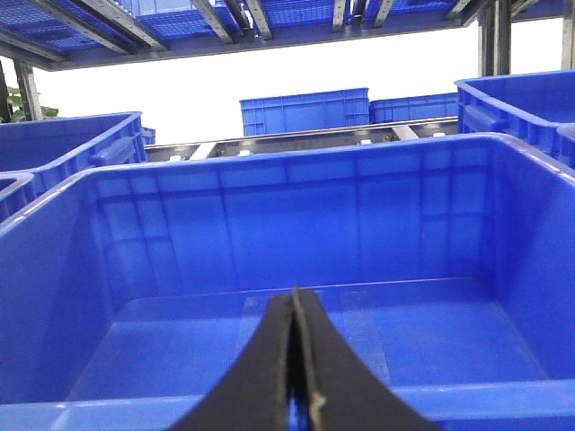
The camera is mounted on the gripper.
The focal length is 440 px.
[request] What distance separates the spot at pixel <534, 308> from the spot at pixel <288, 179>, in mm?
[reply] 245 mm.
[request] What distance separates the spot at pixel <538, 268> from the spot at pixel <464, 262>, in mm?
[reply] 114 mm.
[request] What distance separates the spot at pixel <189, 325> from the spot at pixel <412, 373>, in mm?
[reply] 226 mm.
[request] Which one's further back, the spot at pixel <412, 373> or the spot at pixel <356, 365>?
[reply] The spot at pixel <412, 373>.
[request] Let me know the depth of the spot at pixel <534, 308>. [mm]
[reply] 374 mm.
[request] Estimate depth: the spot at pixel <538, 268>. [mm]
[reply] 364 mm.
